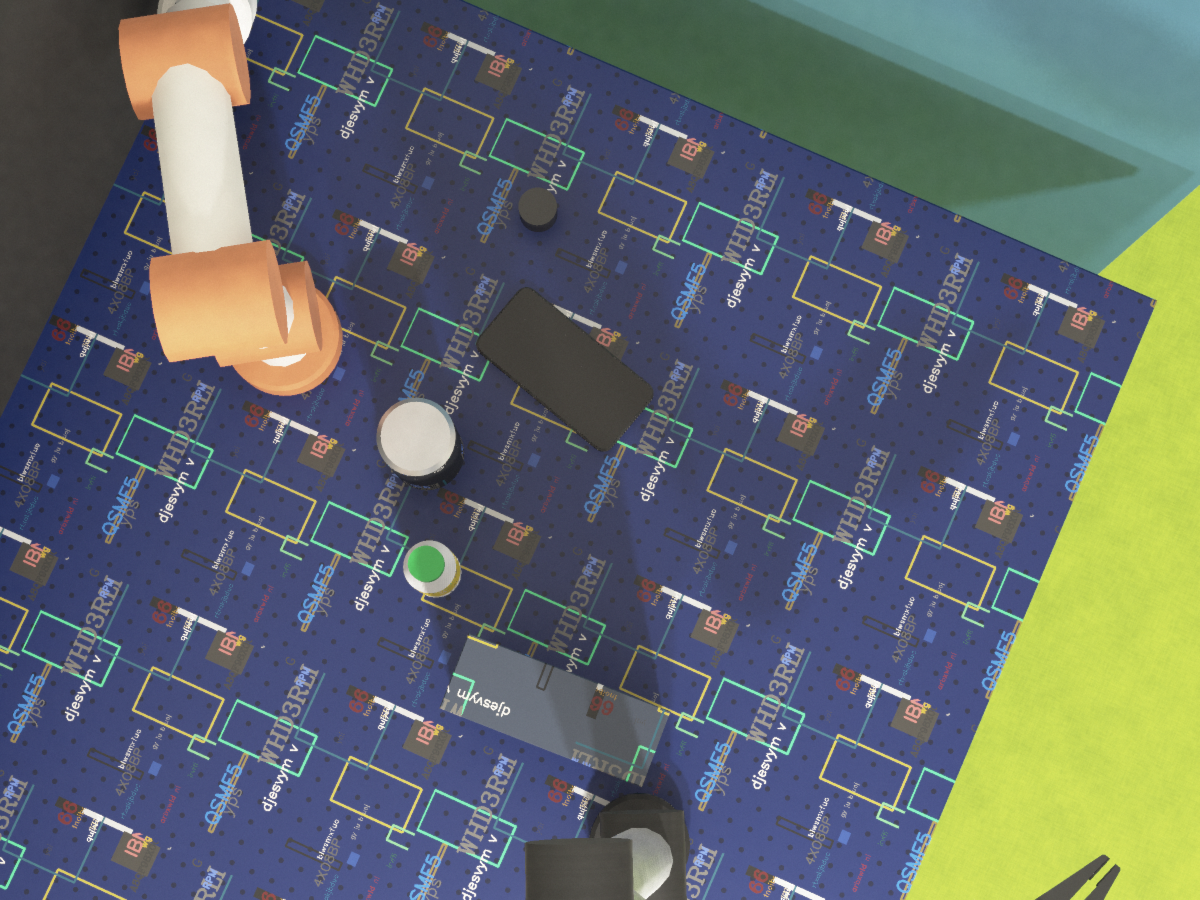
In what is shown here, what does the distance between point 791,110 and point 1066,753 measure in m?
0.957

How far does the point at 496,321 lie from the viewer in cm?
189.0

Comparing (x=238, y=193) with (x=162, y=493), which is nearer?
(x=238, y=193)

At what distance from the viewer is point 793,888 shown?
72.34 inches

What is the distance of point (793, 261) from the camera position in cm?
190.5

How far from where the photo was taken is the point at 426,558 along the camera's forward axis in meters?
1.758

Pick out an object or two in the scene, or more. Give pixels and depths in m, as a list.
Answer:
- cylinder (538, 209): 1.883 m
- can (420, 443): 1.762 m

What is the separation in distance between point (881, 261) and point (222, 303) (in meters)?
0.664

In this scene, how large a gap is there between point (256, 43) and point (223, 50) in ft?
1.140

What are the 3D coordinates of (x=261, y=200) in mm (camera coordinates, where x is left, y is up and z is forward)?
(306, 225, 1912)

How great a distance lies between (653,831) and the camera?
1.624 metres

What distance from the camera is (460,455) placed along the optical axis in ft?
6.035

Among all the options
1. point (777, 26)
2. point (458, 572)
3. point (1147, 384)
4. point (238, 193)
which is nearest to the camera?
point (238, 193)

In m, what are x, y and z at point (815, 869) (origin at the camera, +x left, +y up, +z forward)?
(-0.187, -0.364, 1.839)

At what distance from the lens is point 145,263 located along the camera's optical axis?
1905 millimetres

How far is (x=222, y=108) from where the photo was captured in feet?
5.213

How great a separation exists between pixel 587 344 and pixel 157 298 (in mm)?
494
